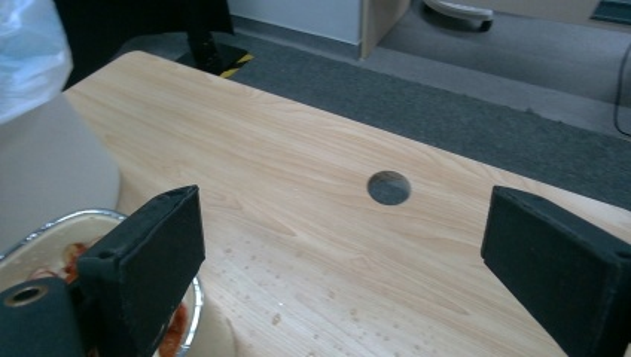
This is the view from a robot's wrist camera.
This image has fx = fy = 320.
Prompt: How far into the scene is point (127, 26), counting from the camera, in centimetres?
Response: about 150.7 cm

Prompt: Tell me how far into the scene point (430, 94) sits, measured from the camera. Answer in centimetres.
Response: about 139.2 cm

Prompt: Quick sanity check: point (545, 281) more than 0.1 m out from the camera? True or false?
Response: false

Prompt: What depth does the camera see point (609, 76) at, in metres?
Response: about 1.388 m

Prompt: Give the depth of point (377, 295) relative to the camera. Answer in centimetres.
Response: about 29.7 cm

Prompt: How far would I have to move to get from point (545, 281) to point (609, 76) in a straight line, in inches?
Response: about 72.9 in

